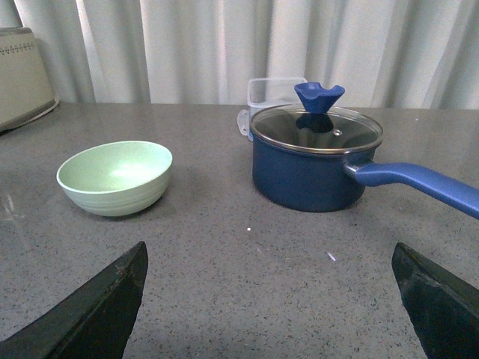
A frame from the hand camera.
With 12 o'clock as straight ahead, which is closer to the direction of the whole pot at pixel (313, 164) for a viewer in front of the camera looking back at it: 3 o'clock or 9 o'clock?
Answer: 9 o'clock
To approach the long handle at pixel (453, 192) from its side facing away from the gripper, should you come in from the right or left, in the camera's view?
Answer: Right
